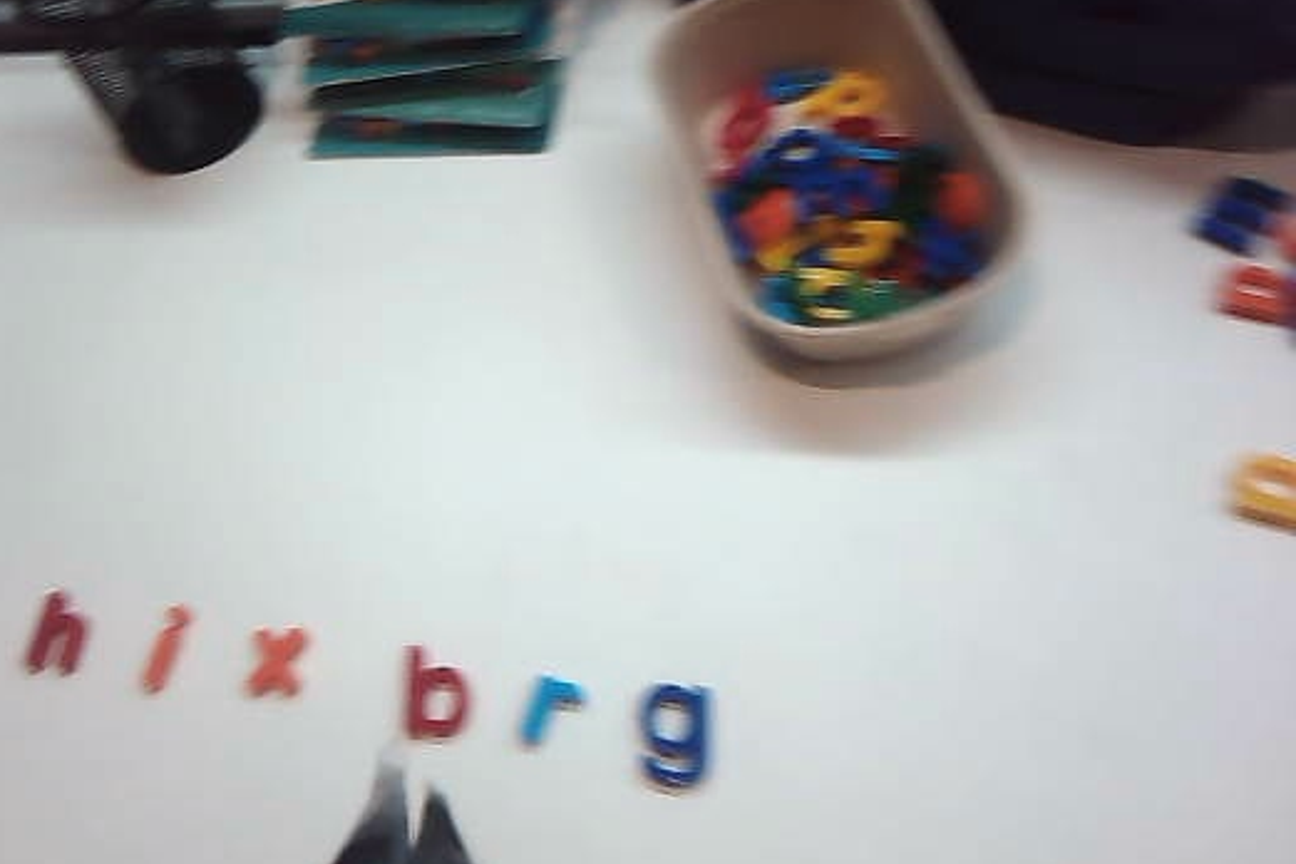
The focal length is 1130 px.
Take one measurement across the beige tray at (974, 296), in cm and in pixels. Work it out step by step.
Real size ≈ 11.1 cm
Opposite edges: (706, 200), (985, 111)
Apparent size = √((985 − 706)² + (200 − 111)²) = 293 px
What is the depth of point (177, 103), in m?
0.569
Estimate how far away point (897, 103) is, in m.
0.487
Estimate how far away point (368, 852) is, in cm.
8.7
